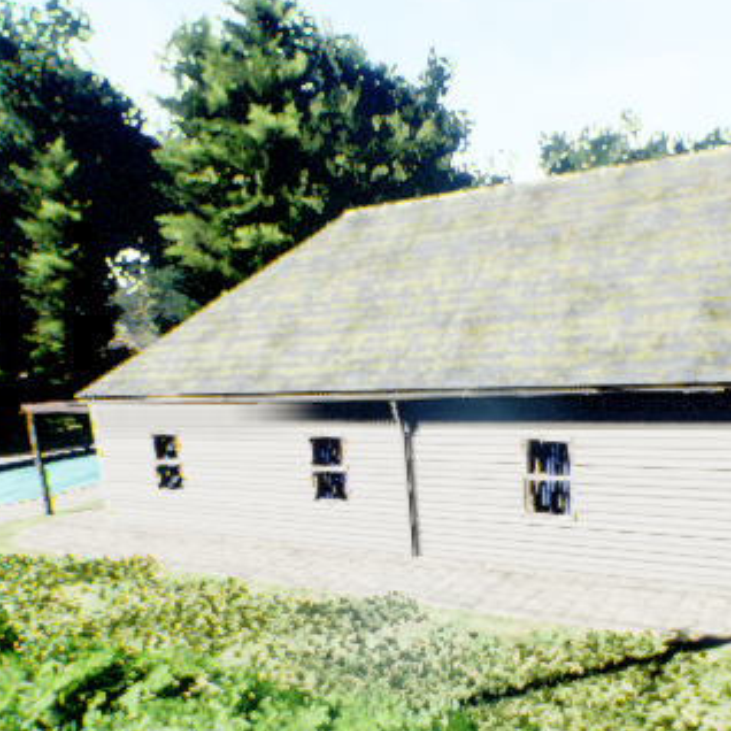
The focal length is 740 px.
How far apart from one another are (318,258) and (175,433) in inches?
228

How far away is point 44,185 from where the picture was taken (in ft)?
155

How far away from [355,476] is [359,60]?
66476 mm

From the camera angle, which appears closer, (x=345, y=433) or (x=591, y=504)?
(x=591, y=504)

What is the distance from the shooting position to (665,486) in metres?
11.8

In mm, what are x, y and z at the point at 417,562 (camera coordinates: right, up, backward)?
(1054, -3985, -14341)

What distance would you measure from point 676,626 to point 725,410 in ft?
11.7

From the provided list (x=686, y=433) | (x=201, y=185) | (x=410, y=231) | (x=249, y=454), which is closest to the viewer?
(x=686, y=433)

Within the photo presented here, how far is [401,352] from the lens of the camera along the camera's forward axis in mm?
15334

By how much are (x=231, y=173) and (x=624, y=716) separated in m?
43.8

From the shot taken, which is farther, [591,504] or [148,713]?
[591,504]

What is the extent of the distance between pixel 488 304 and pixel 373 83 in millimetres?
62733

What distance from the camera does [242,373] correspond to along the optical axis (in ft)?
57.1

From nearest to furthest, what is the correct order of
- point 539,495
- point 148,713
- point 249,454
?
point 148,713, point 539,495, point 249,454

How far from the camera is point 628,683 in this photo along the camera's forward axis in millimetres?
8404

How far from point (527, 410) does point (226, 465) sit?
7.79m

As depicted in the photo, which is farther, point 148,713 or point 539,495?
point 539,495

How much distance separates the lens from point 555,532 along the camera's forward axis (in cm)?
1299

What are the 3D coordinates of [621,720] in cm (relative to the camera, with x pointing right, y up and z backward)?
(287, -397, -745)

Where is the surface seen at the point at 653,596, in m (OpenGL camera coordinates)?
(4.76, -3.79, -11.25)

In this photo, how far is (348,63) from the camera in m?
73.9

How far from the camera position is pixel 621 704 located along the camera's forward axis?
25.6ft

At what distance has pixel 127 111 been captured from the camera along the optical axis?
207 ft
